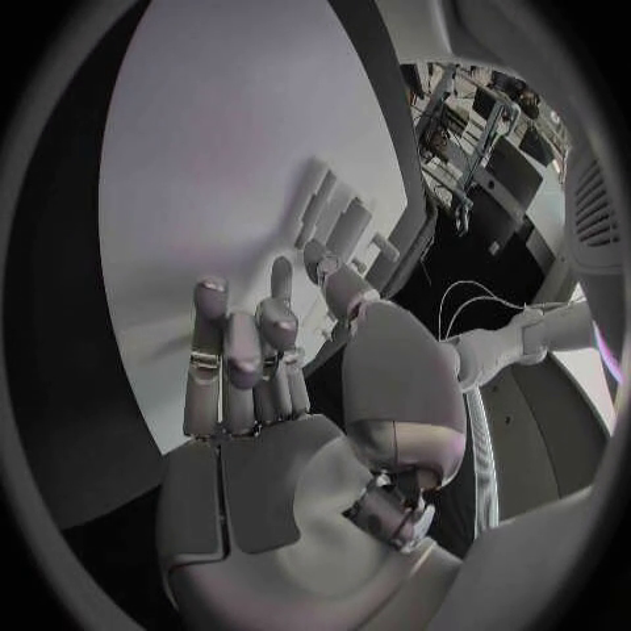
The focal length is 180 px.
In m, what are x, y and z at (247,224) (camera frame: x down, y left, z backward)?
(-0.042, 0.036, -0.093)

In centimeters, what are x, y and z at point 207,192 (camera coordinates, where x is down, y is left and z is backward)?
(-4.5, 4.7, -6.6)

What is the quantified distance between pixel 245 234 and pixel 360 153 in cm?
10.4

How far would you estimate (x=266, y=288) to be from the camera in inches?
5.60

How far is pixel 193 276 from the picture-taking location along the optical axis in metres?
0.087

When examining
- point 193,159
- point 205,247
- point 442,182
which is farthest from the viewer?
point 442,182

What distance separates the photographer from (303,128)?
0.248 ft

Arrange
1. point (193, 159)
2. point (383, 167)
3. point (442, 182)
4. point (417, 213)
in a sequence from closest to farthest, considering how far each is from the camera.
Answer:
point (193, 159) → point (383, 167) → point (417, 213) → point (442, 182)

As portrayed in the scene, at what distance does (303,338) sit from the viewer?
0.926ft

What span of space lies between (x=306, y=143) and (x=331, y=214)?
0.062 meters

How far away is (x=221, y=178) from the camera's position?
66mm

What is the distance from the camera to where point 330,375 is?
113.3cm

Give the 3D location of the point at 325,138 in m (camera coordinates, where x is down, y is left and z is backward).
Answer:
(-0.087, -0.009, -0.089)

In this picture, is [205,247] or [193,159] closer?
[193,159]

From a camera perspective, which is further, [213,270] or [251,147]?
[213,270]

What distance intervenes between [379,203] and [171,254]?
21.0cm

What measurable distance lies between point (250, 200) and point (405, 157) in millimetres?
208

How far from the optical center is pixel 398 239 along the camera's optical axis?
0.390 meters

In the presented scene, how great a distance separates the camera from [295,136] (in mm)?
76

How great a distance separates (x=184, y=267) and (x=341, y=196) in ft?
0.401

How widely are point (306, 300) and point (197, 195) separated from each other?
0.512ft

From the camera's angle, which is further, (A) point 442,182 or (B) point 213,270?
(A) point 442,182

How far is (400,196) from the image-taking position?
22.6 cm
